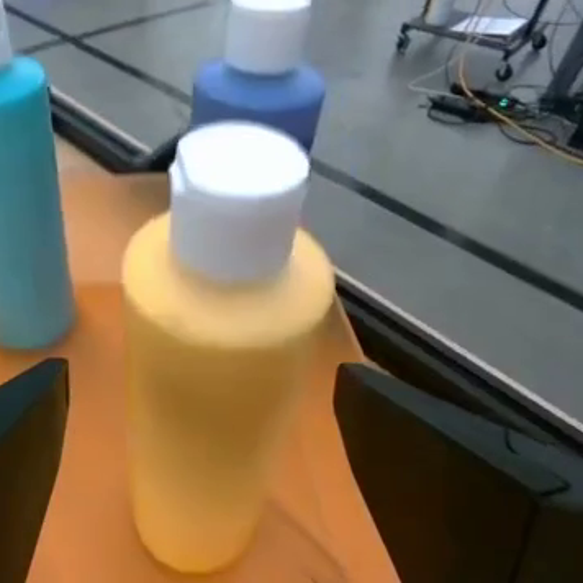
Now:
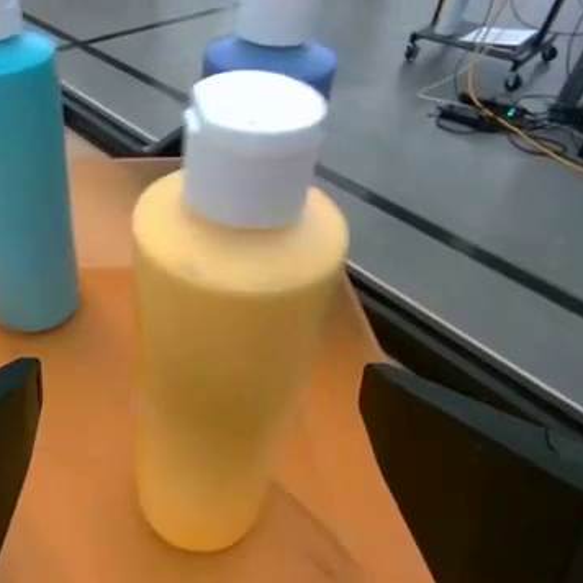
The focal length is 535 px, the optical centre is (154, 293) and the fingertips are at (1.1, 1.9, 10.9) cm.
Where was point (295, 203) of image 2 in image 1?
[281, 257]
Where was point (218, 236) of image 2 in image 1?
[205, 288]
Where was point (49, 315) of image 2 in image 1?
[45, 332]
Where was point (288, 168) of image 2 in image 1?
[272, 225]
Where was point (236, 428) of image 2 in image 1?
[227, 455]
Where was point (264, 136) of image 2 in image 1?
[246, 199]
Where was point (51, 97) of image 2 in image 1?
[42, 123]
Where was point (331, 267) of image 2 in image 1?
[319, 315]
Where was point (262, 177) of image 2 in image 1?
[246, 236]
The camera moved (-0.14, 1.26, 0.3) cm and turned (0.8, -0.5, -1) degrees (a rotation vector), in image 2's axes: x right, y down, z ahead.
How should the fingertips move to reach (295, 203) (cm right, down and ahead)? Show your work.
In image 1: (281, 257)
Lens distortion: small
Without the rotation = (281, 257) rotated by (-0.8, 0.5, 1) degrees = (286, 267)
Parallax in y = 267 - 203 = 64 px
Pixels from centre = 267 - 293 = -26 px
Depth = (focal length * move down - pixels from centre * move ahead) / parallax = (535 * 1.26 - (-26) * 0.3) / 64 = (674.1 - (-7.8)) / 64 = 681.9 / 64 = 10.7 cm
Right of the camera = (x - centre x) * depth / focal length = (295 - 154) * 10.7 / 535 = 2.8 cm
Down from the camera = (y - centre y) * depth / focal length = (203 - 293) * 10.7 / 535 = -1.8 cm
Offset = (right, down, depth) - fingertips = (2.8, -1.8, 10.7) - (1.1, 1.9, 10.9) = (1.7, -3.7, -0.2) cm
Would the fingertips close on that exact spot? no
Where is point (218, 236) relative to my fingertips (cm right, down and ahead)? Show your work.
In image 1: (205, 288)
Lens distortion: small
Without the rotation = (205, 288) rotated by (-0.8, 0.5, 1) degrees = (210, 296)
Parallax in y = 296 - 236 = 60 px
Pixels from centre = 296 - 293 = 3 px
Depth = (focal length * move down - pixels from centre * move ahead) / parallax = (535 * 1.26 - 3 * 0.3) / 60 = (674.1 - 0.9) / 60 = 673.2 / 60 = 11.2 cm
Right of the camera = (x - centre x) * depth / focal length = (218 - 154) * 11.2 / 535 = 1.3 cm
Down from the camera = (y - centre y) * depth / focal length = (236 - 293) * 11.2 / 535 = -1.2 cm
Offset = (right, down, depth) - fingertips = (1.3, -1.2, 11.2) - (1.1, 1.9, 10.9) = (0.2, -3.1, 0.3) cm
Would the fingertips close on that exact spot? no
